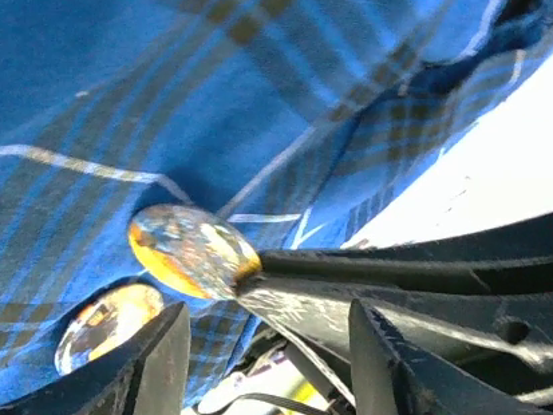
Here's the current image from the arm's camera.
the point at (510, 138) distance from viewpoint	55.3 centimeters.
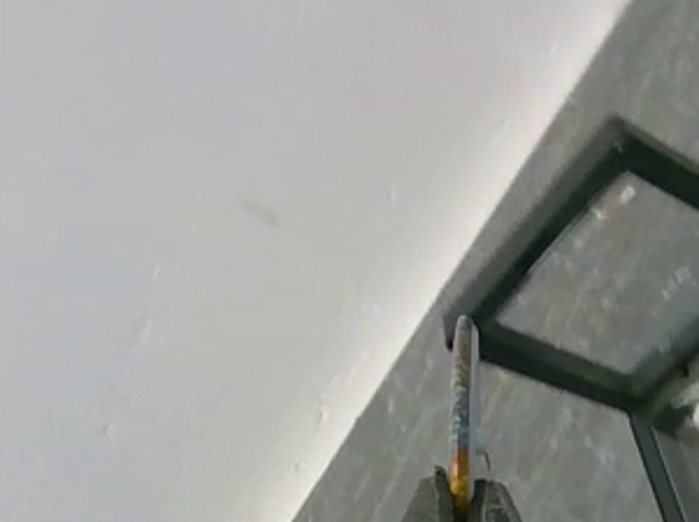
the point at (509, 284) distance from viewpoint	21.4 centimeters.
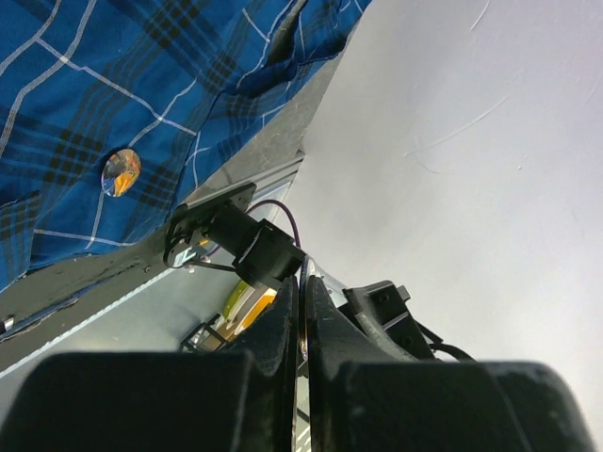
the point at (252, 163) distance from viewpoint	57.8 centimeters.
